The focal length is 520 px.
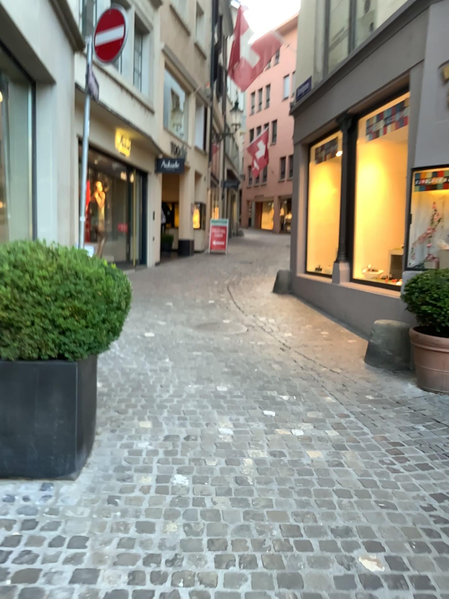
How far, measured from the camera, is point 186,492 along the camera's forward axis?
8.17 ft

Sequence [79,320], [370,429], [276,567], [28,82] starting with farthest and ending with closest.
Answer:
[28,82], [370,429], [79,320], [276,567]

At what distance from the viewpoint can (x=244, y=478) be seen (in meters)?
2.66

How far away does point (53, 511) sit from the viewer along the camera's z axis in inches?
89.6

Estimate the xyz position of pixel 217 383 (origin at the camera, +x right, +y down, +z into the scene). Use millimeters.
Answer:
(-54, 671, 4171)

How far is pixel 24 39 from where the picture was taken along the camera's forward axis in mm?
3776

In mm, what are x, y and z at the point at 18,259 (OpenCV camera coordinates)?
(-981, -190, 2479)

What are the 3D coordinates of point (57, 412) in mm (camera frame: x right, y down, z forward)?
(-812, 550, 2538)

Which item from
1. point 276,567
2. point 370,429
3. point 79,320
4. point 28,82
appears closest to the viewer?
point 276,567

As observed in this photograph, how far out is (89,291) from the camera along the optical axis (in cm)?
247

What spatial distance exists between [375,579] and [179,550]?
0.75 metres

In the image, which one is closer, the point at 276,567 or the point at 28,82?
the point at 276,567

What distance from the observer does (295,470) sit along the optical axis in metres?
2.78

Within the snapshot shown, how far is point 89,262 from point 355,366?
298 centimetres

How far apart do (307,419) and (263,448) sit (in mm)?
604

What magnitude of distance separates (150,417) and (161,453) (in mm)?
539

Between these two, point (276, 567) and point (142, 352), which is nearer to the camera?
point (276, 567)

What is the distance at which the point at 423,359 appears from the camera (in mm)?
4230

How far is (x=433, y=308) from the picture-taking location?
161 inches

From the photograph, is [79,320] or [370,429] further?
[370,429]

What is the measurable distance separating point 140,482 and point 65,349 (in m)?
0.75

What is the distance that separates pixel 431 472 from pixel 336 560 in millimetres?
1048

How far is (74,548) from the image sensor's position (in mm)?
2039
